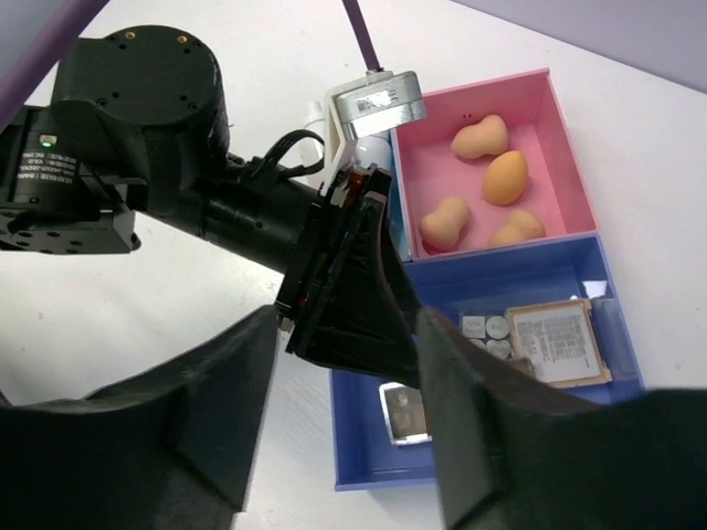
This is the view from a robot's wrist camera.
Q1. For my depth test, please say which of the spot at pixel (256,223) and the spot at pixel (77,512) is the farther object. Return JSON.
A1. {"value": "spot at pixel (256,223)"}

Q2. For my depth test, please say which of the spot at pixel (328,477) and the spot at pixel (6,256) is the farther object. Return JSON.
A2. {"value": "spot at pixel (6,256)"}

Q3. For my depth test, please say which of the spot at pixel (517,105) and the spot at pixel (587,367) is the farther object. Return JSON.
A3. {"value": "spot at pixel (517,105)"}

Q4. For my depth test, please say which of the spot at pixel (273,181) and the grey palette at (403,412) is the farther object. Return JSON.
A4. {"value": "grey palette at (403,412)"}

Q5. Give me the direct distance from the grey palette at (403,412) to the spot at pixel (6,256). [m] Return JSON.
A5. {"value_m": 0.540}

